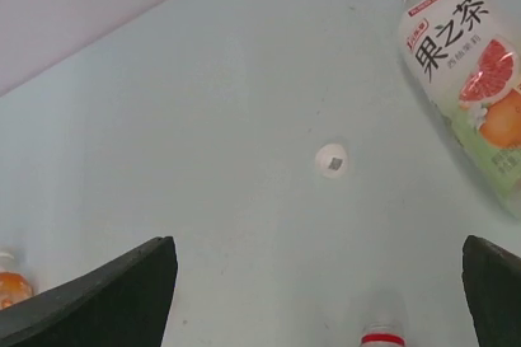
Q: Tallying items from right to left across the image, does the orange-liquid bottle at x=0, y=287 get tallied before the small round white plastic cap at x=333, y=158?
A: no
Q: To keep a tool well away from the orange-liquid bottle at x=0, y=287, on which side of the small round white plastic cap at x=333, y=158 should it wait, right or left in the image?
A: right
